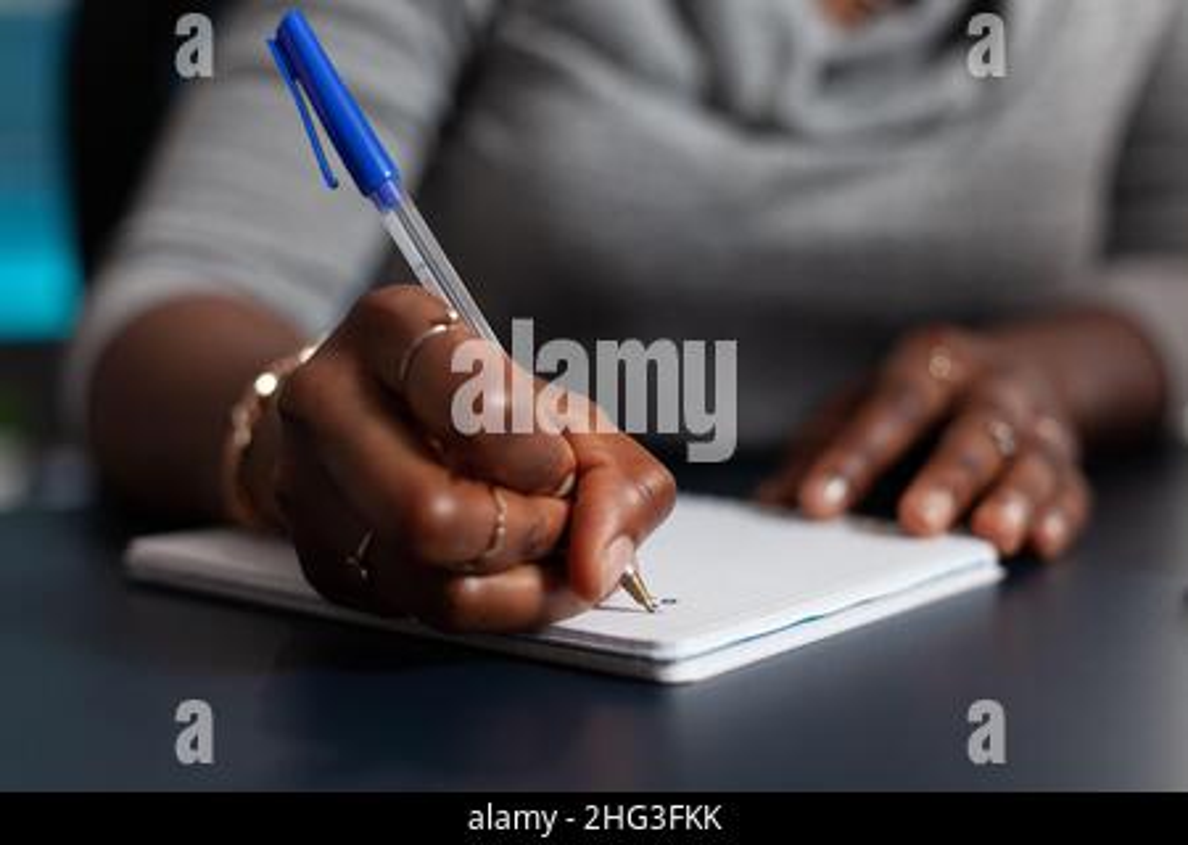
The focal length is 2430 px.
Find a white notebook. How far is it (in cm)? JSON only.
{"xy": [690, 566], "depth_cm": 55.3}
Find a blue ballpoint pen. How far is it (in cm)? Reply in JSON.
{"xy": [381, 183], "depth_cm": 50.9}
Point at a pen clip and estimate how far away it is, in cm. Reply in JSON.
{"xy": [304, 112], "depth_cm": 51.8}
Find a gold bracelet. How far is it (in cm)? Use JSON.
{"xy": [246, 437], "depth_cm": 60.4}
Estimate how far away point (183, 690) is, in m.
0.50
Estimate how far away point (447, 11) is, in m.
0.81
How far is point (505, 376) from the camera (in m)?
0.48
